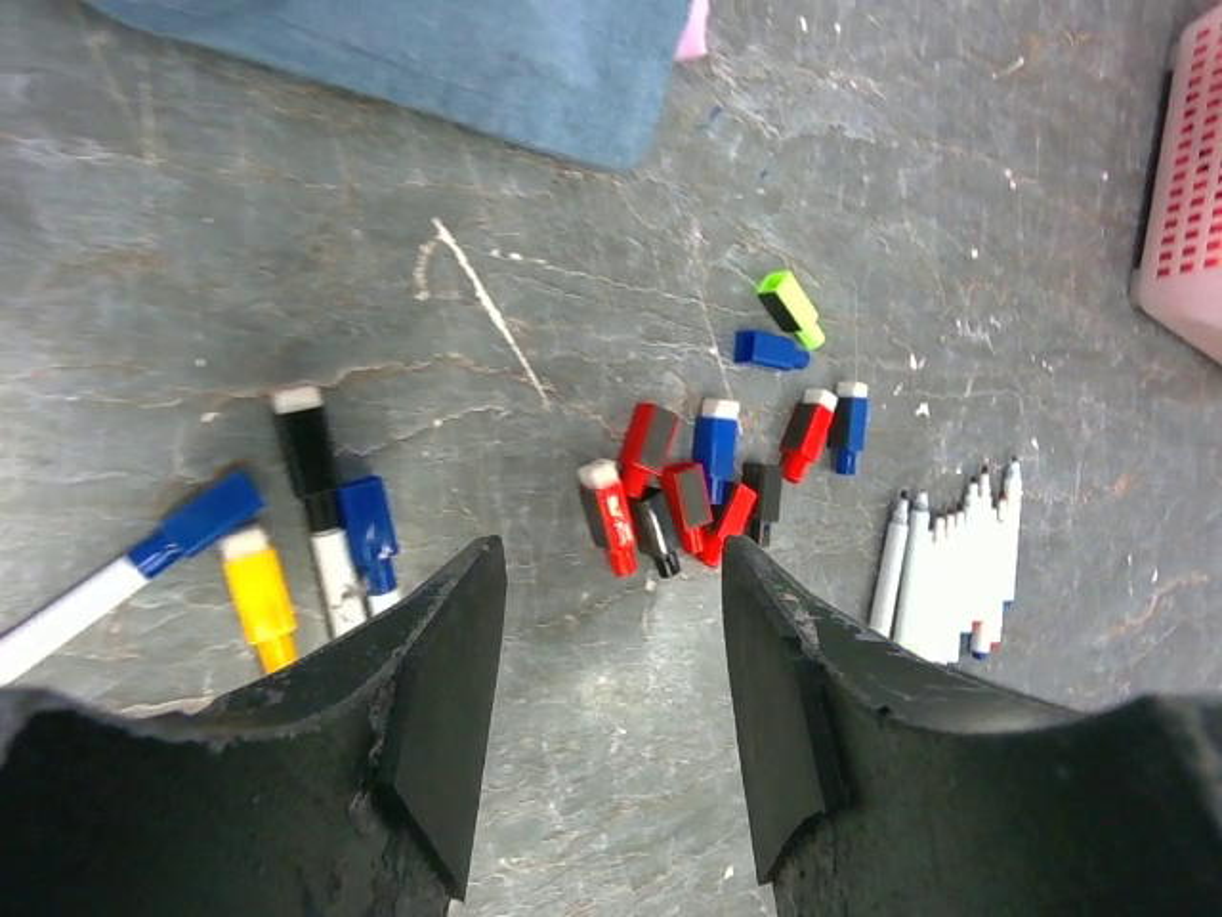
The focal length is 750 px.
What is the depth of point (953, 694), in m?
0.07
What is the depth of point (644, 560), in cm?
28.1
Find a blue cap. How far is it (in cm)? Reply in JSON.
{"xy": [226, 505], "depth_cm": 19.0}
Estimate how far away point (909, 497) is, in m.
0.37
